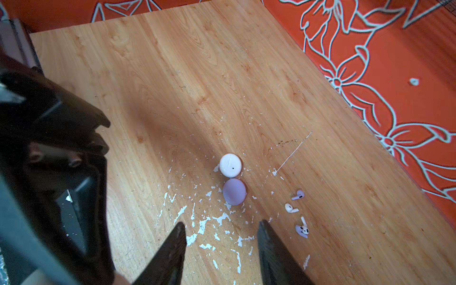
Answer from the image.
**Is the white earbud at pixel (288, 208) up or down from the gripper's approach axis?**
down

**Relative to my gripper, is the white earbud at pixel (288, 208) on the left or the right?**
right

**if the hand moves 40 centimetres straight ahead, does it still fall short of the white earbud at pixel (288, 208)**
no

